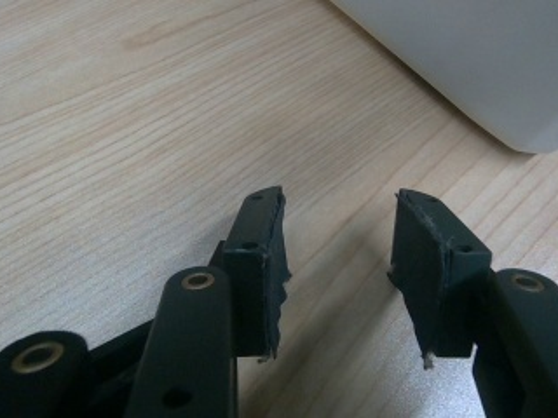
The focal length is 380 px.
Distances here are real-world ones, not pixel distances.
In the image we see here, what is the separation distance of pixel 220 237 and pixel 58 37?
0.101m

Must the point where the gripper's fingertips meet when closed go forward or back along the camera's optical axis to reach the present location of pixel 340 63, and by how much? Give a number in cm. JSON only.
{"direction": "forward", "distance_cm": 3.0}

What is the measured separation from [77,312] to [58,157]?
0.165ft

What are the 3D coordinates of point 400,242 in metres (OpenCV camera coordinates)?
(0.030, 0.008, 0.091)

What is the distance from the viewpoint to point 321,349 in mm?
99

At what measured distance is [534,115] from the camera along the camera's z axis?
0.349 feet

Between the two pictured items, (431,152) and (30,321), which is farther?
(431,152)

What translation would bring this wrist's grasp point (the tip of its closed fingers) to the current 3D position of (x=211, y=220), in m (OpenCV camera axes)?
(-0.038, -0.003, 0.003)

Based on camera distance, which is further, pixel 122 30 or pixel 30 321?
pixel 122 30

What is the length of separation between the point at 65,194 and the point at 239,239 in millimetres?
71

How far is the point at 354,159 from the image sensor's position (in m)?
0.124

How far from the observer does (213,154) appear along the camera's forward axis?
0.406 ft

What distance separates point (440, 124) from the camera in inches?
5.16

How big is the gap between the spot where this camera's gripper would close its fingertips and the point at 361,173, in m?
0.023

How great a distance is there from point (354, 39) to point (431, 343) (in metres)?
0.120

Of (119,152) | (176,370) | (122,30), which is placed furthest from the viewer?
(122,30)

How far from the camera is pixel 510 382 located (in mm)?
59

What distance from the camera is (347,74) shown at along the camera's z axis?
0.140 meters

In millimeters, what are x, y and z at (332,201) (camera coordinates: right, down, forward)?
(17, -2, 118)

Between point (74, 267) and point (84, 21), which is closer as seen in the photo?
point (74, 267)

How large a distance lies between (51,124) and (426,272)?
12.3cm

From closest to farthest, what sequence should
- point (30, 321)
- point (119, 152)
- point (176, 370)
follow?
point (176, 370) → point (30, 321) → point (119, 152)

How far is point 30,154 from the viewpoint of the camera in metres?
0.122

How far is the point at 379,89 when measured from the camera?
5.40 inches

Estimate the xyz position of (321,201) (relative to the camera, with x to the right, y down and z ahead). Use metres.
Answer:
(0.013, -0.002, 0.118)

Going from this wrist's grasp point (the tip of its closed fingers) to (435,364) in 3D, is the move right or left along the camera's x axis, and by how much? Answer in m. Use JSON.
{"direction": "right", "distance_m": 0.024}

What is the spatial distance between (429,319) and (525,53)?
0.078 meters
